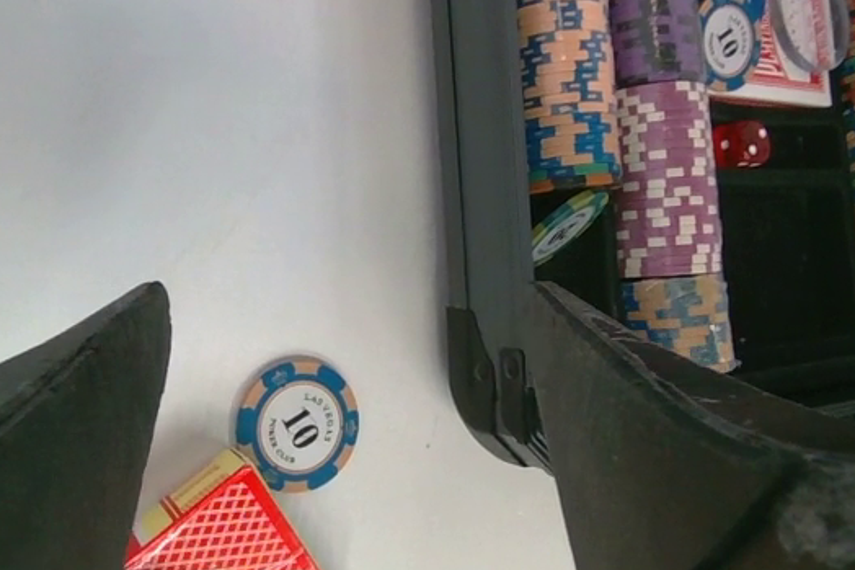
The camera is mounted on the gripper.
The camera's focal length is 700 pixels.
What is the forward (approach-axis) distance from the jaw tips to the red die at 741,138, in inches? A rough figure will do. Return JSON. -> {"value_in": 5}
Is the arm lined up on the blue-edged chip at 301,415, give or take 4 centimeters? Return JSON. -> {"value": false}
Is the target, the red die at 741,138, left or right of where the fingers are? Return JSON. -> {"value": "right"}
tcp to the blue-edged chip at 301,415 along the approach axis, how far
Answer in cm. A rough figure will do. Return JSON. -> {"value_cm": 1}
